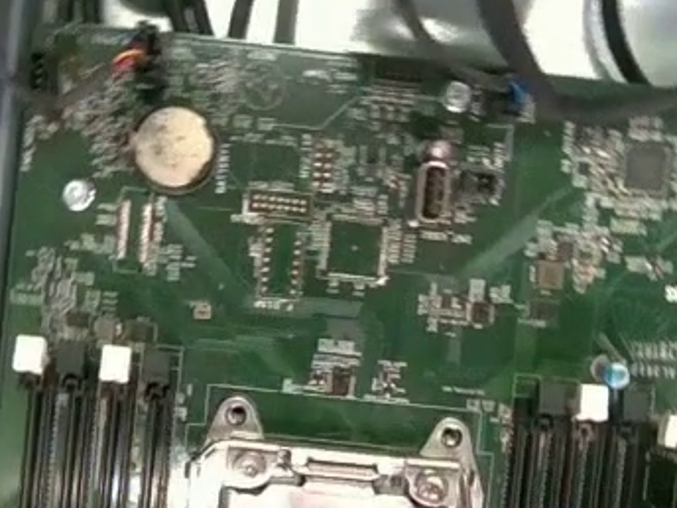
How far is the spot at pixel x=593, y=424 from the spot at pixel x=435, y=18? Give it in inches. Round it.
5
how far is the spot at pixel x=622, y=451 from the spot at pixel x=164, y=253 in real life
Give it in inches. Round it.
5
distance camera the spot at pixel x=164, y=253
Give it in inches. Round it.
8
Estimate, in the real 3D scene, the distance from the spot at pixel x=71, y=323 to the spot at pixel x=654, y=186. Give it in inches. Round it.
6
